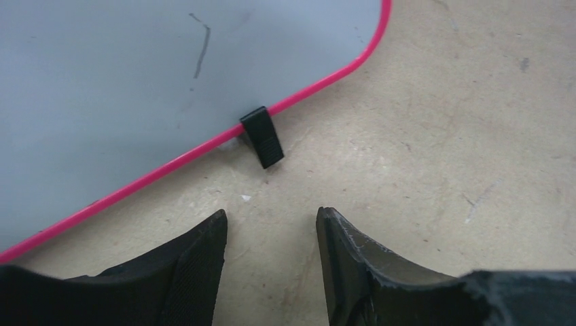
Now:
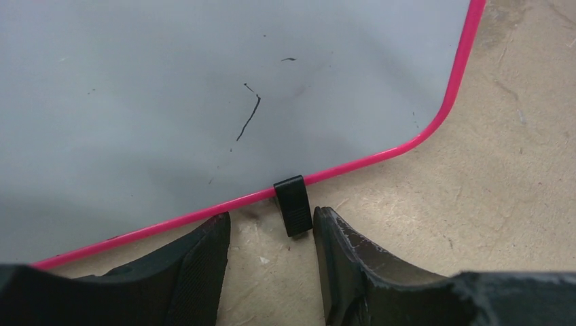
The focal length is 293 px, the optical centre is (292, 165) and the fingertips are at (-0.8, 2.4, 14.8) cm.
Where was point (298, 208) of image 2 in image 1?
[267, 139]
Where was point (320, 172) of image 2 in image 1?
[281, 101]
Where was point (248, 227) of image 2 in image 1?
[225, 172]
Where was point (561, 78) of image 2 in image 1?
out of view
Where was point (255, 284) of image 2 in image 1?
[242, 220]
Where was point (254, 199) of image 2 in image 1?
[224, 138]
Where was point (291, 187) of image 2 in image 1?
[257, 119]
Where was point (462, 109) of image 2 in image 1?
[400, 25]
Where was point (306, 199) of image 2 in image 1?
[273, 130]
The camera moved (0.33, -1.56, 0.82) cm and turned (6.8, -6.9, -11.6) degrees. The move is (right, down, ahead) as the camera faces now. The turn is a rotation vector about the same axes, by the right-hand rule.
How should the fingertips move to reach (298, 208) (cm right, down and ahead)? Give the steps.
In image 1: (267, 139)
Lens distortion: small
Corrected for the turn = (267, 139) rotated by (-6.8, 6.9, 11.6) degrees = (304, 173)
Disparity in y = 173 − 208 = -35 px
Pixels from centre = 173 − 165 = 8 px
Depth = (focal length × move down − pixels from centre × move ahead) / disparity = (293 × (-1.56) − 8 × 0.82) / (-35) = (-457.08 − 6.56) / (-35) = -463.64 / (-35) = 13.2 cm
Right of the camera = (x − centre x) × depth / focal length = (298 − 292) × 13.2 / 293 = 0.3 cm
Down from the camera = (y − centre y) × depth / focal length = (208 − 165) × 13.2 / 293 = 1.9 cm
From the fingertips = (right, down, depth) − fingertips = (0.3, 1.9, 13.2) − (-0.8, 2.4, 14.8) = (1.1, -0.5, -1.6) cm
Between the fingers? maybe
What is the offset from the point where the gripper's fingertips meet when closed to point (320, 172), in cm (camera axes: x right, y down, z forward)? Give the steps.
In image 1: (281, 101)
Lens distortion: small
Corrected for the turn = (281, 101) rotated by (-6.8, 6.9, 11.6) degrees = (325, 139)
Disparity in y = 139 − 172 = -33 px
Pixels from centre = 139 − 165 = -26 px
Depth = (focal length × move down − pixels from centre × move ahead) / disparity = (293 × (-1.56) − (-26) × 0.82) / (-33) = (-457.08 − (-21.32)) / (-33) = -435.76 / (-33) = 13.2 cm
Right of the camera = (x − centre x) × depth / focal length = (320 − 292) × 13.2 / 293 = 1.3 cm
Down from the camera = (y − centre y) × depth / focal length = (172 − 165) × 13.2 / 293 = 0.3 cm
From the fingertips = (right, down, depth) − fingertips = (1.3, 0.3, 13.2) − (-0.8, 2.4, 14.8) = (2.1, -2.1, -1.6) cm
Between the fingers? no
